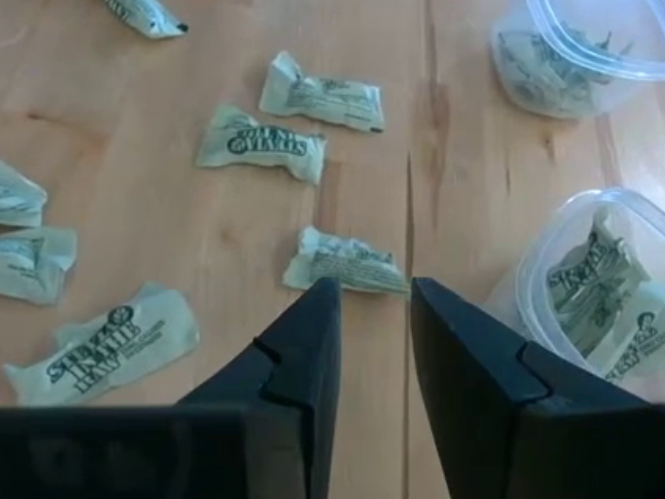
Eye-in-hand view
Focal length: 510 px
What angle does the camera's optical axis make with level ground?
63°
